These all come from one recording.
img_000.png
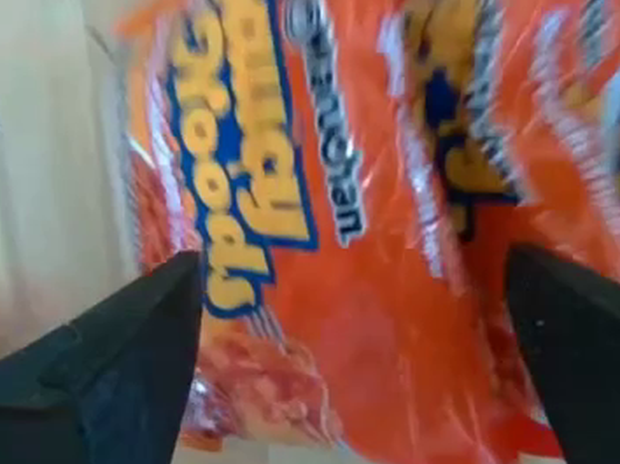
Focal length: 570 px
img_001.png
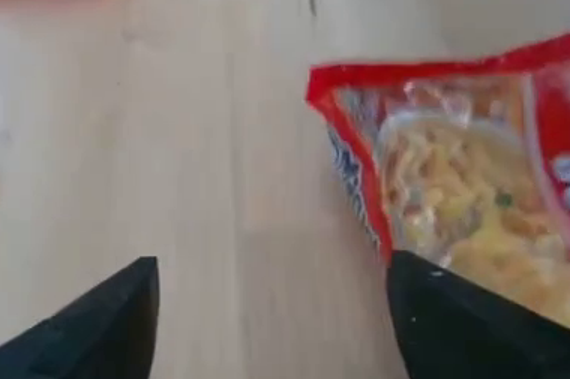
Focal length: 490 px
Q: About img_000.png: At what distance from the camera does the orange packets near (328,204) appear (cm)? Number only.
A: 11.1
